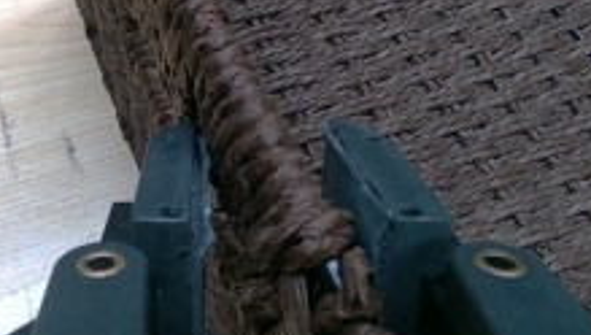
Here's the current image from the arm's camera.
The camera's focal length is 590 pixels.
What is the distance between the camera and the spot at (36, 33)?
22.1 centimetres.
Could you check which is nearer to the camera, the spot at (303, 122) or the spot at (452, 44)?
The spot at (303, 122).
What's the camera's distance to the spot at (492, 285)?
7.3 centimetres.
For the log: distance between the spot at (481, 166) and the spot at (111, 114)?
13.5 centimetres.
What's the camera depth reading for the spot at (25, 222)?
18.8 centimetres.
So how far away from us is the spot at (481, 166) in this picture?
22.2 centimetres.
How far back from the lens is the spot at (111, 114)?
21.2 centimetres.
